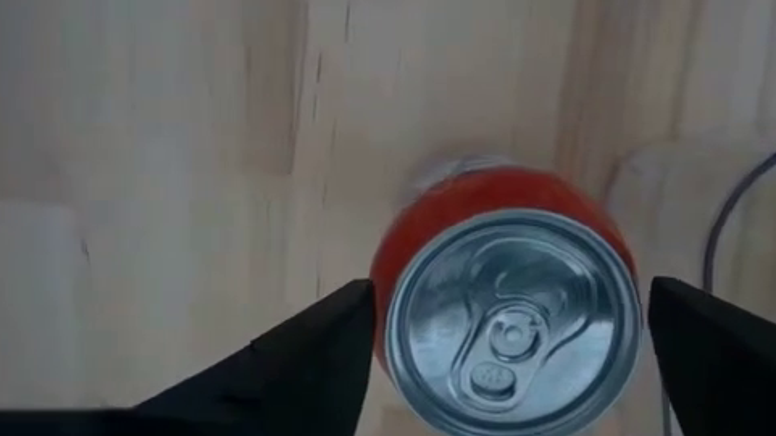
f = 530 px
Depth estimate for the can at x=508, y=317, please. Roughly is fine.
About 4 inches.

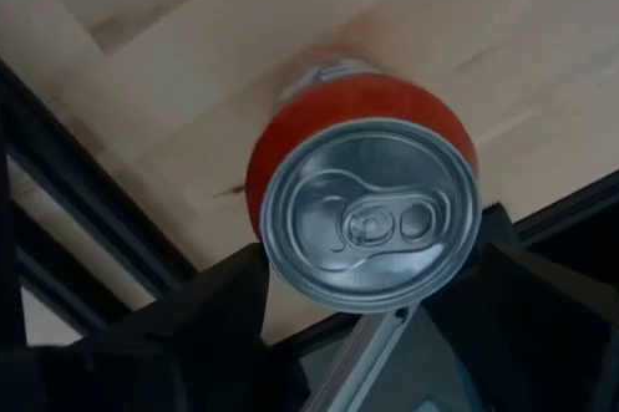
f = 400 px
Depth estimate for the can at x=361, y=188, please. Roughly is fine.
About 4 inches.

